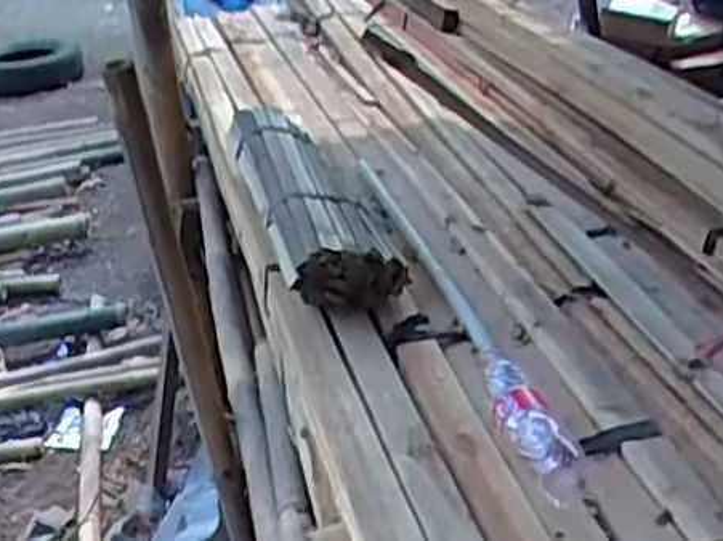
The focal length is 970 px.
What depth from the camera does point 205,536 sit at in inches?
82.29

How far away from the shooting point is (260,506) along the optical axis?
136.2 centimetres

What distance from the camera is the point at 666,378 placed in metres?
1.112

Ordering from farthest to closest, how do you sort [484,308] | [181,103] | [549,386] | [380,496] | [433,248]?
1. [181,103]
2. [433,248]
3. [484,308]
4. [549,386]
5. [380,496]

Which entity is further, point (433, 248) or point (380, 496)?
point (433, 248)

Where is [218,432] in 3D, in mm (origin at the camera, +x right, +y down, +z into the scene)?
(-224, 255, 1513)

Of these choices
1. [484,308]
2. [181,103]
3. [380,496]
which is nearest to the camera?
[380,496]

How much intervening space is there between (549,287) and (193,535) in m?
1.159

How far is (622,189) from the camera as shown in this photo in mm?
1703

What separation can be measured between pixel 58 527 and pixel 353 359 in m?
1.507

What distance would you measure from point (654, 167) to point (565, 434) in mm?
874

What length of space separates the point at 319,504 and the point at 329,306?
0.840 feet

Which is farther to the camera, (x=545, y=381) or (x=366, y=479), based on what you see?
(x=545, y=381)

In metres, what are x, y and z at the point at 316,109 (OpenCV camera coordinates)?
(-0.094, -0.339, 2.034)

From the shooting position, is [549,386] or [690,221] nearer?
[549,386]

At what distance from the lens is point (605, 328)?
1.213m

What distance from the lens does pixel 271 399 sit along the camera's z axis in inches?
59.19

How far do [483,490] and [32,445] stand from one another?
2.017m

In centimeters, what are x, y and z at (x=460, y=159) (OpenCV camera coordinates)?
(17.5, -19.6, 171.4)

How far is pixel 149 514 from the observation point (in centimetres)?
224.9

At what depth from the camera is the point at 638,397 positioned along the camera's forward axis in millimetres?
1068

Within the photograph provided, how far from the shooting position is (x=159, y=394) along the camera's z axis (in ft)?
8.569

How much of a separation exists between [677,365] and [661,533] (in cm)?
29.3
